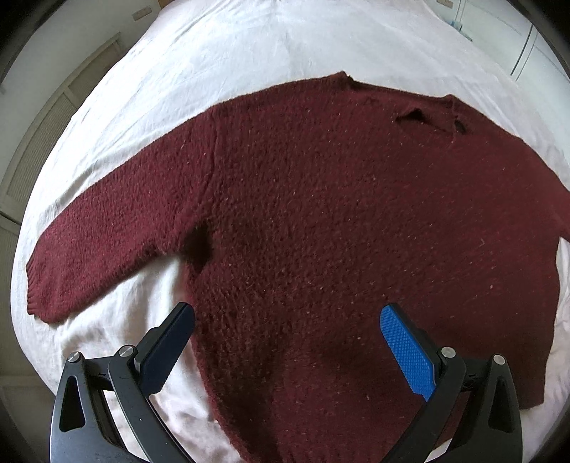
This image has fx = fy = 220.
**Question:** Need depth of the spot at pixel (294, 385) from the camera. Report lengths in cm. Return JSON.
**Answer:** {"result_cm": 12.9}

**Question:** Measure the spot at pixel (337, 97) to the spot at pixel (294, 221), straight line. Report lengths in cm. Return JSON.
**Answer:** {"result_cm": 15.6}

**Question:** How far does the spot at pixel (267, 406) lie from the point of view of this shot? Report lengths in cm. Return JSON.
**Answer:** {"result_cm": 12.5}

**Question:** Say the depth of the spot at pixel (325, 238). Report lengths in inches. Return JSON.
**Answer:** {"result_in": 6.2}

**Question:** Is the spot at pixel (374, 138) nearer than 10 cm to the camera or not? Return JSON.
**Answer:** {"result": false}

